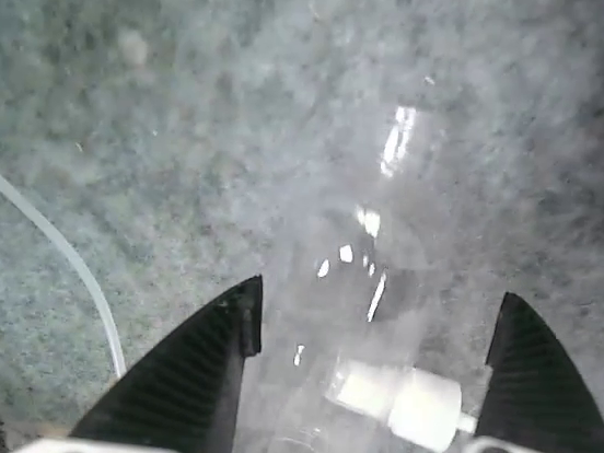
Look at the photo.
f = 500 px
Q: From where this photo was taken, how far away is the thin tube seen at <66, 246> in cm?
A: 16.2cm.
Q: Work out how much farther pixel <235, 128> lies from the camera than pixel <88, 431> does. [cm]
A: 5.5cm.
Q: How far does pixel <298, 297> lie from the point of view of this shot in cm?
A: 16.9cm.
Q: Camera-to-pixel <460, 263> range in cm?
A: 15.7cm.
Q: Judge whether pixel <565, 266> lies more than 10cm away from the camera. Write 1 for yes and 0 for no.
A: 1
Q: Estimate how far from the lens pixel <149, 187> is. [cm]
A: 14.9cm.
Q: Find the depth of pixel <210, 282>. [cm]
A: 16.7cm.
